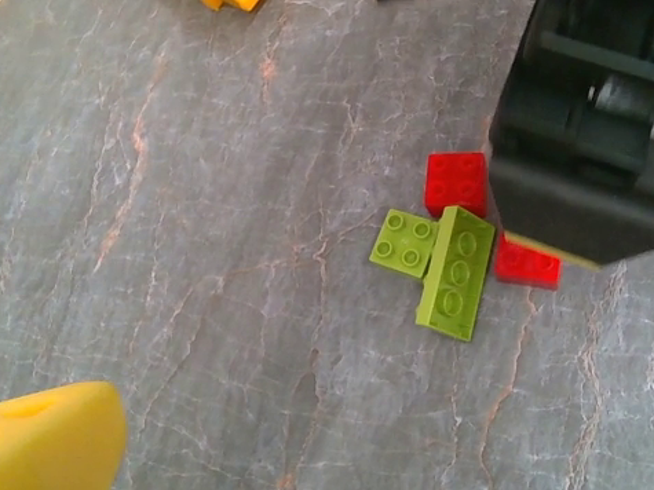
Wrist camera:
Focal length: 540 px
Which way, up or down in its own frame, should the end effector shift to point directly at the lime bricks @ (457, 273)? down
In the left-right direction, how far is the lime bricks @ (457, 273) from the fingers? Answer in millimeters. right: 35 millimeters
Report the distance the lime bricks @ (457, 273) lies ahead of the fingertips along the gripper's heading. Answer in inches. approximately 6.8 inches
